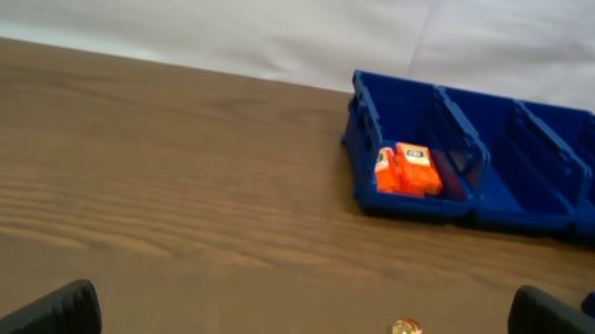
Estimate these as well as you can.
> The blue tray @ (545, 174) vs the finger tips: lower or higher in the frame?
higher
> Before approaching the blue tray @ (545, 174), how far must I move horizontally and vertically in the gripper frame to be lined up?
right by 23.0 centimetres and down by 13.4 centimetres
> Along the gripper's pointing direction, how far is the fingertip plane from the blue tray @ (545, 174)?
roughly 31.5 centimetres
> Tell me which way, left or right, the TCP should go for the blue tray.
right
